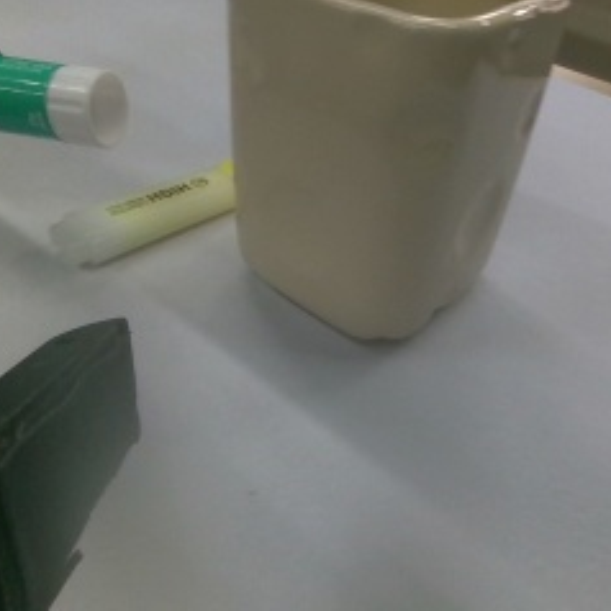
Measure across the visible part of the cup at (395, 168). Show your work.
True span ~ 9.2 cm
Opposite edges: (237, 168), (519, 168)
Span in the image = 519 - 237 = 282 px
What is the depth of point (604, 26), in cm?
129.9
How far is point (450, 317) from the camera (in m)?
0.213
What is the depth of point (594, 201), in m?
0.289
